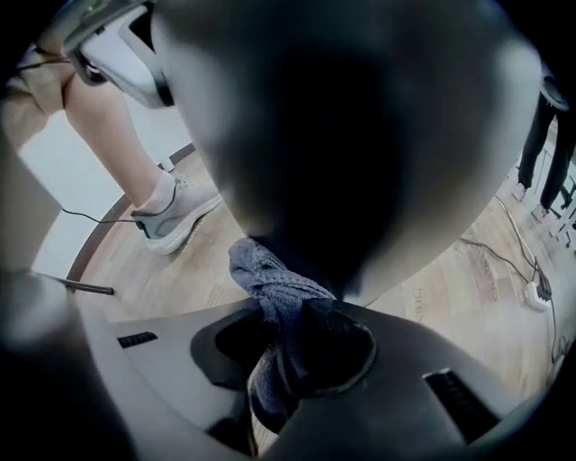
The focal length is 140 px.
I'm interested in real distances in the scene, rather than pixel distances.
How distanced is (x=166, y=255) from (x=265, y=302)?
0.339 m

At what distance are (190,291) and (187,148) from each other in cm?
131.9

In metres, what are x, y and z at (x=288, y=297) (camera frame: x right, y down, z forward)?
(0.001, 0.050, 0.090)

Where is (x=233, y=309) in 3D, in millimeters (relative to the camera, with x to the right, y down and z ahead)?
(-33, 51, 74)

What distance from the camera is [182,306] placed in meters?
0.192

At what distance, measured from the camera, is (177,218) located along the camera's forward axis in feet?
0.815

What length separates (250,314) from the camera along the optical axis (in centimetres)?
7.2

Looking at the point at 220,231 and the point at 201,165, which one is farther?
the point at 201,165

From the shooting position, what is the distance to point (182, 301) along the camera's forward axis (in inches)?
7.79

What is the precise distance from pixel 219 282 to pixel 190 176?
665mm

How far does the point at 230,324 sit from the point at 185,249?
0.303 meters

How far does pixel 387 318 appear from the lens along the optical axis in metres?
0.051

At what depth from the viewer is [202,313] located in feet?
0.203

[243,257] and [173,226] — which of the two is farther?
[173,226]

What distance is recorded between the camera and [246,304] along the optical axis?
0.272ft

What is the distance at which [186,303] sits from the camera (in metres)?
0.194

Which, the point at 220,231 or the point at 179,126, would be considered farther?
the point at 179,126
